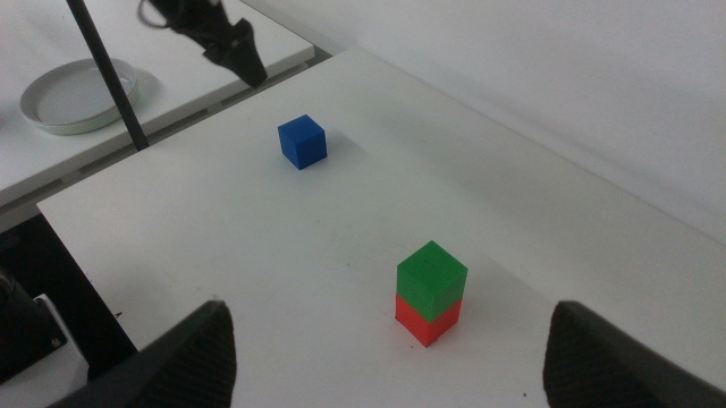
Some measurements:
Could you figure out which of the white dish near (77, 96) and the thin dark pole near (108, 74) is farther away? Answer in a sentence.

The white dish is further.

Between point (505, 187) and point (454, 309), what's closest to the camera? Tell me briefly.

Looks like point (454, 309).

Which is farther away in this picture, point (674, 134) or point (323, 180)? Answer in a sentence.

Point (323, 180) is deeper.

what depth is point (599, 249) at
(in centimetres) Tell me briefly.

Close to 63.9 cm.

